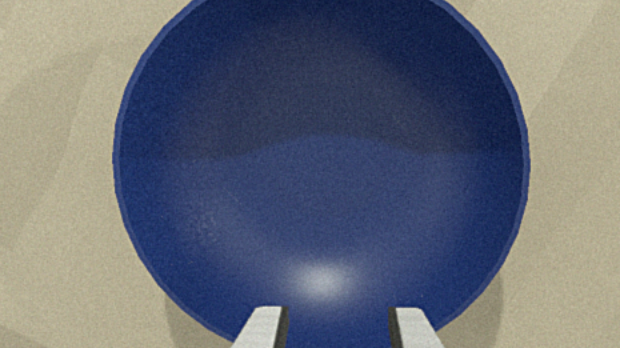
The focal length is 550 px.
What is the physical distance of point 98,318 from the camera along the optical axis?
1.077 ft

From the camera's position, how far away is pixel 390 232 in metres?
0.290

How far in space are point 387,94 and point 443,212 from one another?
66mm

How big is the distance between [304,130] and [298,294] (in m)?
0.084

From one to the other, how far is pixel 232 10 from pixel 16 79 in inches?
5.19

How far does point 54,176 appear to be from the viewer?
0.307 meters

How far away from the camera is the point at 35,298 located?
1.076ft

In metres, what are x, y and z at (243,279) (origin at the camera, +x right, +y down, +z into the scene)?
(-0.033, 0.053, 0.285)

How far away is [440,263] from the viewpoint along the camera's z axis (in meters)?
0.271

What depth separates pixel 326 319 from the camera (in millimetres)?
279

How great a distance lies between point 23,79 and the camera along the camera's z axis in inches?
11.56

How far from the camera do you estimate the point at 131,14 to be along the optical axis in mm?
280

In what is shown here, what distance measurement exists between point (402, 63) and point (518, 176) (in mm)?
77

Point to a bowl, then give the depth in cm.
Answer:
(320, 156), 28.7 cm

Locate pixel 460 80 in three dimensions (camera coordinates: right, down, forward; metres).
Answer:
(0.069, -0.043, 0.248)
